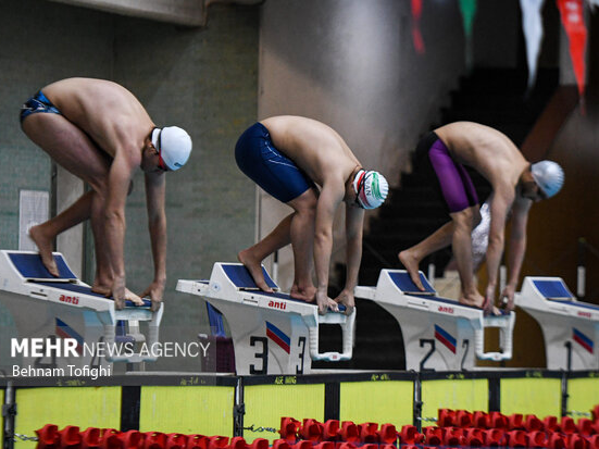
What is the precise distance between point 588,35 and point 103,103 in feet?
47.0

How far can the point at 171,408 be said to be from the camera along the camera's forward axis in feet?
31.5

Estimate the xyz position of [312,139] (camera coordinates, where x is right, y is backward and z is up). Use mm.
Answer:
(75, -12547, 486)

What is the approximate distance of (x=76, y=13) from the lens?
19621 mm

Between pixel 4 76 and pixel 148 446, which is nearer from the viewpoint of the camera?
pixel 148 446

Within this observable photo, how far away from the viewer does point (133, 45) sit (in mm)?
20150

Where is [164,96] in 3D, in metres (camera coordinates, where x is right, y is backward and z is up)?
(-1.22, -19.88, 1.16)

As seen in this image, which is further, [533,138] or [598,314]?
[533,138]

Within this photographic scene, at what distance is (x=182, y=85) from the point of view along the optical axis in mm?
19772

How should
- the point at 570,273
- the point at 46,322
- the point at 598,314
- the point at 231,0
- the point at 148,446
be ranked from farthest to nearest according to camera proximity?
the point at 570,273 → the point at 231,0 → the point at 598,314 → the point at 46,322 → the point at 148,446

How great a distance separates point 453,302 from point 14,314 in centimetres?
398

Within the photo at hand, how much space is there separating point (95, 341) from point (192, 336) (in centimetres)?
43

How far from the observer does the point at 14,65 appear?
18545 millimetres

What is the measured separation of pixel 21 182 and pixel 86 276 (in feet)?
3.67

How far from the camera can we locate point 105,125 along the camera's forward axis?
11029 millimetres

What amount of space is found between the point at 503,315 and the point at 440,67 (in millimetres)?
12376

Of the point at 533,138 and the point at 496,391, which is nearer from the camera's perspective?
the point at 496,391

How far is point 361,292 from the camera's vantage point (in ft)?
48.2

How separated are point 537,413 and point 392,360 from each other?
16.6ft

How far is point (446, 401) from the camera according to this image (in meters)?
12.7

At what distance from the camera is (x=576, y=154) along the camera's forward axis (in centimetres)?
2325

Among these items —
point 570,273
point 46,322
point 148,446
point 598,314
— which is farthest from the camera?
point 570,273

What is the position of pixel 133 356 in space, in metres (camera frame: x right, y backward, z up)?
(-0.71, -9.39, -0.56)
